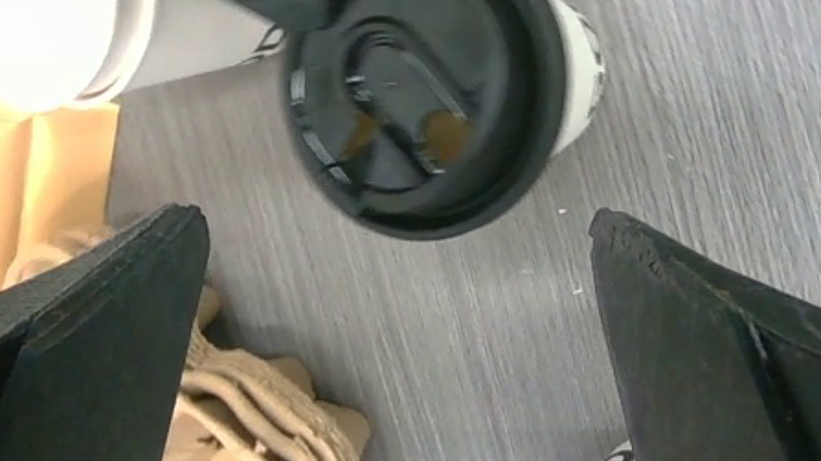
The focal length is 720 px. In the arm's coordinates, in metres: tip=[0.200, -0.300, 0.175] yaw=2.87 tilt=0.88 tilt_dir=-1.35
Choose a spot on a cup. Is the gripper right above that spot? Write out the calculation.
Cup: pixel (450, 76)
Where the gripper would land: (485, 184)
Gap right in the picture ≈ -0.009 m
Gap up in the picture ≈ 0.028 m
Picture right, in the arm's axes = (cos(yaw), sin(yaw)) = (cos(2.87), sin(2.87)) = (-0.963, 0.268)
Picture up, in the arm's axes = (-sin(yaw), cos(yaw)) = (-0.268, -0.963)
Move = gap right × picture right + gap up × picture up = -0.009 × (-0.963, 0.268) + 0.028 × (-0.268, -0.963) = (0.001, -0.029) m
New position = tip + move = (0.200, -0.300) + (0.001, -0.029) = (0.201, -0.329) m
Distance to move = √(0.001² + (-0.029)²) = 0.029 m
Lined up (within 0.02 m)? 0.029 ≥ 0.02, so no
